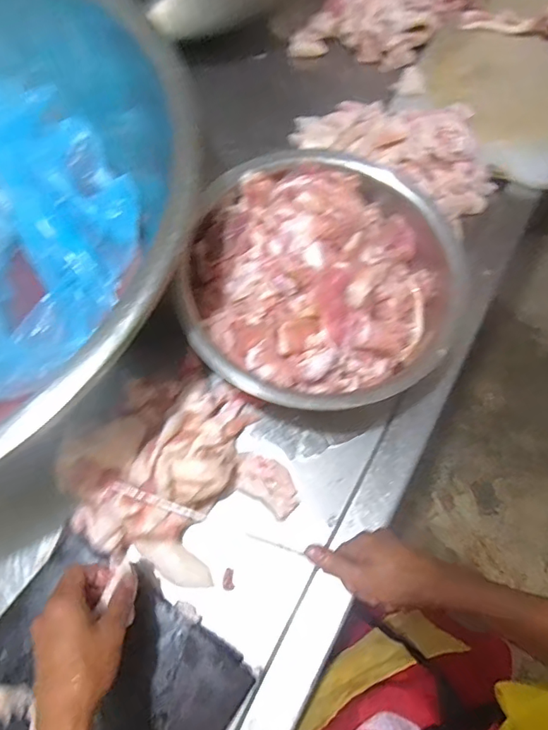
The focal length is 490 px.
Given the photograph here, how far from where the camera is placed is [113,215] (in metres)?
0.670

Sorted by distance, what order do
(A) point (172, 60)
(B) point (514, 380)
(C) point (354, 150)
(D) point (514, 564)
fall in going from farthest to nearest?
(B) point (514, 380)
(D) point (514, 564)
(C) point (354, 150)
(A) point (172, 60)

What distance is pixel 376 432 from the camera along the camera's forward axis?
0.620m

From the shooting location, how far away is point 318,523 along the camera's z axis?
1.940ft

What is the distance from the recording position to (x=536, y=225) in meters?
1.744

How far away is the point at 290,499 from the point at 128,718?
0.879ft

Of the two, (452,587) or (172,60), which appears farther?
(172,60)

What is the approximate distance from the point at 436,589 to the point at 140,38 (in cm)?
66.1

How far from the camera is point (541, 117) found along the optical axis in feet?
2.963

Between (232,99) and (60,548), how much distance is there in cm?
79.8

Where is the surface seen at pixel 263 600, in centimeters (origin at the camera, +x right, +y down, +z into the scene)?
(-1.2, 27.2, 56.5)

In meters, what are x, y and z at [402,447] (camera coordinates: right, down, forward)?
(0.160, 0.102, 0.604)

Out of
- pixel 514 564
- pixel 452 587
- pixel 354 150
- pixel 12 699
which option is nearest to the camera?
pixel 452 587

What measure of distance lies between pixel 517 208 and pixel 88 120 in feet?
2.152

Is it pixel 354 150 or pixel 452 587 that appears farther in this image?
pixel 354 150

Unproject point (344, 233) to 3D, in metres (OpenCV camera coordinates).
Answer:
(0.083, -0.155, 0.581)

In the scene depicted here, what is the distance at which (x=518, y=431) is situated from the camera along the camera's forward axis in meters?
1.538

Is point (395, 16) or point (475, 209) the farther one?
point (395, 16)

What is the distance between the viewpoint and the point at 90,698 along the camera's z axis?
377 mm

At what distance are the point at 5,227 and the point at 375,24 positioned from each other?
27.48 inches

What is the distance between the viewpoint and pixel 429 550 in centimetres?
137.3

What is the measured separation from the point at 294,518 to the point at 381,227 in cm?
39.4

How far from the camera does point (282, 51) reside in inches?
34.74
